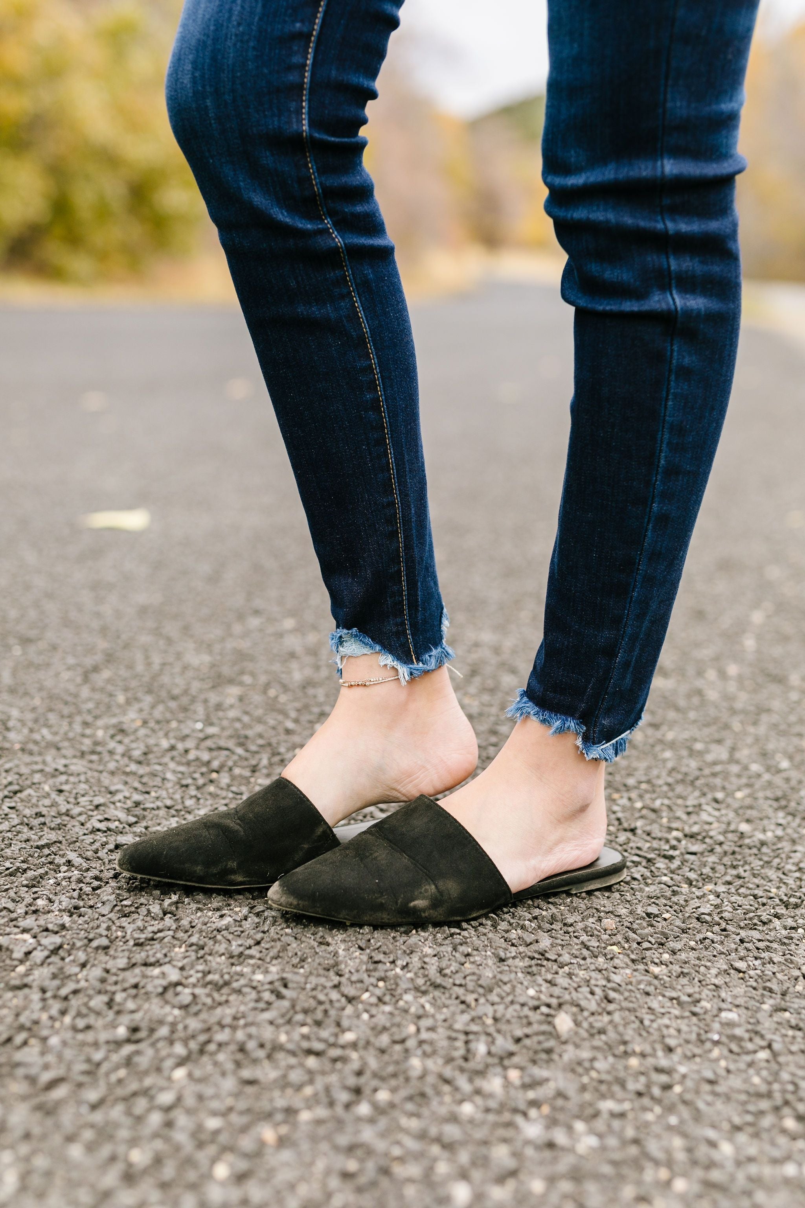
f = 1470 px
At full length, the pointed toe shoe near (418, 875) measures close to 24.5 centimetres.
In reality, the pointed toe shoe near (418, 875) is 8.7 centimetres wide.
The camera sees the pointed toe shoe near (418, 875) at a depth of 101.1 centimetres.
